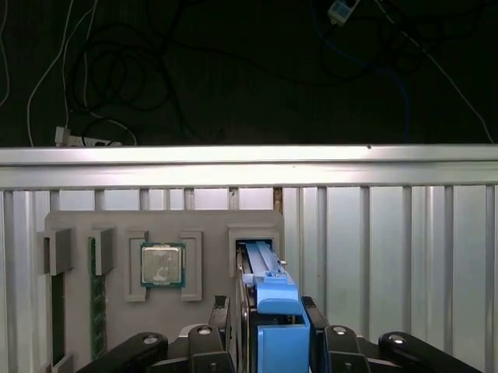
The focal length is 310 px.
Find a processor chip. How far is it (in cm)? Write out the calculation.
Position in the image: (161, 258)
Edges: (161, 286), (162, 243)
Size in the image = sqrt((162 - 161)^2 + (286 - 243)^2) = 43 px
Actual size: about 3.6 cm
Distance = focal length * actual size / size in the image = 310 * 3.6 / 43 = 26.0 cm
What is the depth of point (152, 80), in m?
1.098
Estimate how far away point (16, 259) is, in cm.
27.1
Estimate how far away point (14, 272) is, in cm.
27.1
